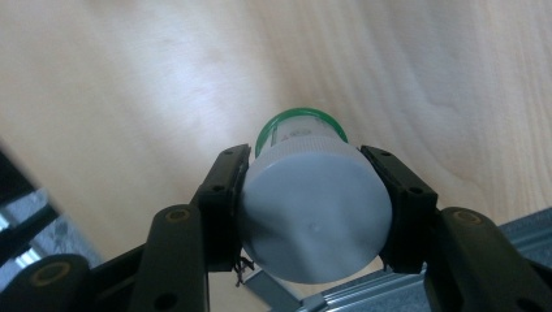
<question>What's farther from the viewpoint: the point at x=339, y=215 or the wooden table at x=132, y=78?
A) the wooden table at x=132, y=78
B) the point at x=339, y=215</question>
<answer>A)</answer>
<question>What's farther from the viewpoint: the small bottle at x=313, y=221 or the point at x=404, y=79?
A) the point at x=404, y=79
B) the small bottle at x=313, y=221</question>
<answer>A)</answer>
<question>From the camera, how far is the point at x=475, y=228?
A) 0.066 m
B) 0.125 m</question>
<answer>A)</answer>
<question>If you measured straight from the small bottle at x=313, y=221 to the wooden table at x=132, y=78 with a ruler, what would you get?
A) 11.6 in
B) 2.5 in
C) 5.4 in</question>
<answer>C)</answer>
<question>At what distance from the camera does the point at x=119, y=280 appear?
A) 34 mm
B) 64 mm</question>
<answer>B)</answer>
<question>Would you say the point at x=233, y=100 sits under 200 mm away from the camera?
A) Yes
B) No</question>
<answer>A)</answer>
